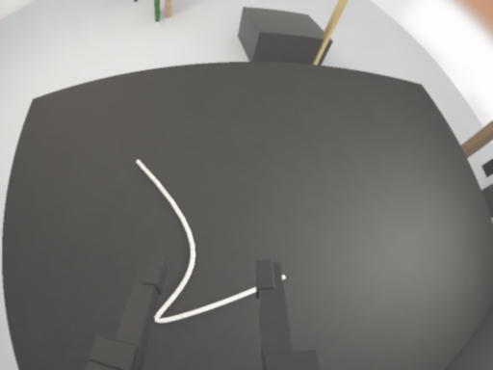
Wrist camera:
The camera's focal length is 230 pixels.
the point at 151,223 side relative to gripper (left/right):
left
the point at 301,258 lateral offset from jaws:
right: 4.5 in
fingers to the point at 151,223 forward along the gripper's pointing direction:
6.6 in
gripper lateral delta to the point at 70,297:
left: 10.1 in
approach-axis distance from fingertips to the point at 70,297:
1.6 in
